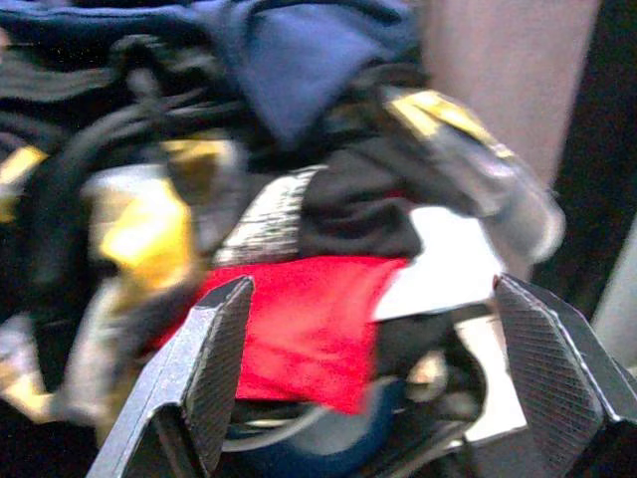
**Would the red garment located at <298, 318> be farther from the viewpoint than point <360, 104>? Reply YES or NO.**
NO

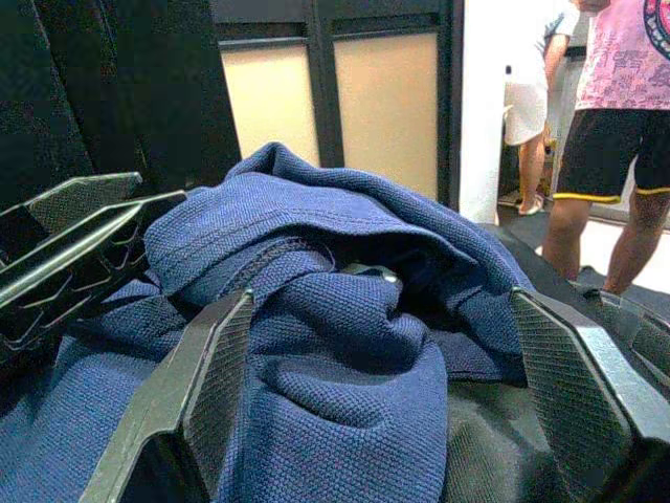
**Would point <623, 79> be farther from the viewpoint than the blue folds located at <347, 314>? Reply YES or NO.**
YES

